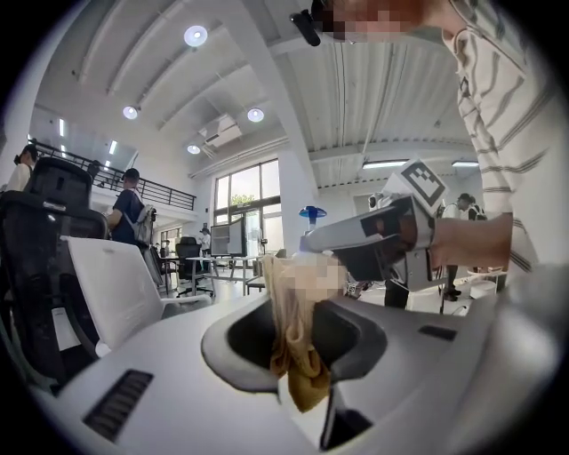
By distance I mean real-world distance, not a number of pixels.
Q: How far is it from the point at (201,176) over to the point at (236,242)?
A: 6.10 metres
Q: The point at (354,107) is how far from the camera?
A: 1.38 metres
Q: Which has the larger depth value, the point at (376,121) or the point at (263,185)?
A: the point at (263,185)
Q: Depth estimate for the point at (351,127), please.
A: 1.74 metres
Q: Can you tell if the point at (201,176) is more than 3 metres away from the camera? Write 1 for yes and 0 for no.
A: 1
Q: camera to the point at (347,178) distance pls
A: 3.54 metres
